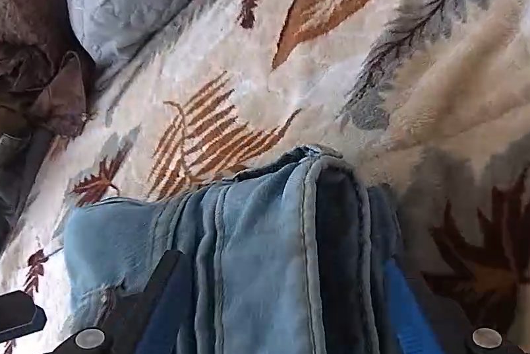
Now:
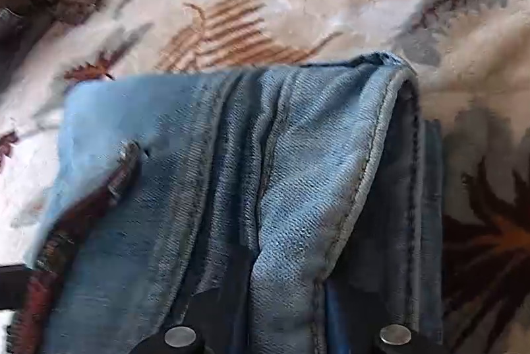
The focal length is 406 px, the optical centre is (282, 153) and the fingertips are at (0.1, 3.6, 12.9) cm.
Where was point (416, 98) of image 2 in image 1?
[352, 175]
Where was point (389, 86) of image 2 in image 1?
[307, 181]
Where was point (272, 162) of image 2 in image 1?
[222, 279]
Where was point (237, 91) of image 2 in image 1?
[182, 220]
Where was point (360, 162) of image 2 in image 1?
[299, 263]
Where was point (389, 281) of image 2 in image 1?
out of view
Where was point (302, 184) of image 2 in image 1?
[254, 295]
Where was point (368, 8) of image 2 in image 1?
[322, 75]
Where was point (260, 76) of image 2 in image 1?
[200, 199]
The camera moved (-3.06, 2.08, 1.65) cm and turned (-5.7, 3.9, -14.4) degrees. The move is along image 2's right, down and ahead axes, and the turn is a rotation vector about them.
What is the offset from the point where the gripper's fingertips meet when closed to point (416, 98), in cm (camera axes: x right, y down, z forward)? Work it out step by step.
Match in image 1: (352, 175)
Lens distortion: small
Corrected for the turn = (352, 175) rotated by (5.7, -3.9, 14.4) degrees = (321, 148)
Disparity in x = 321 - 416 = -95 px
Pixels from centre = 321 - 282 = 39 px
Depth = (focal length * move right - pixels from centre * move ahead) / disparity = (406 * (-3.06) - 39 * 1.65) / (-95) = (-1242.36 - 64.35) / (-95) = -1306.71 / (-95) = 13.8 cm
Right of the camera ≈ 4.7 cm
Down from the camera ≈ -1.9 cm
Offset = (right, down, depth) - fingertips = (4.7, -1.9, 13.8) - (0.1, 3.6, 12.9) = (4.6, -5.5, 0.9) cm
Between the fingers? no
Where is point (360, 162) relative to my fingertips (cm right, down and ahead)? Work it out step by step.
Match in image 1: (299, 263)
Lens distortion: small
Corrected for the turn = (299, 263) rotated by (5.7, -3.9, 14.4) degrees = (249, 219)
Disparity in x = 249 - 360 = -111 px
Pixels from centre = 249 - 282 = -33 px
Depth = (focal length * move right - pixels from centre * move ahead) / disparity = (406 * (-3.06) - (-33) * 1.65) / (-111) = (-1242.36 - (-54.45)) / (-111) = -1187.91 / (-111) = 10.7 cm
Right of the camera = (x - centre x) * depth / focal length = (360 - 282) * 10.7 / 406 = 2.1 cm
Down from the camera = (y - centre y) * depth / focal length = (162 - 153) * 10.7 / 406 = 0.2 cm
Offset = (right, down, depth) - fingertips = (2.1, 0.2, 10.7) - (0.1, 3.6, 12.9) = (2.0, -3.4, -2.2) cm
Between the fingers? no
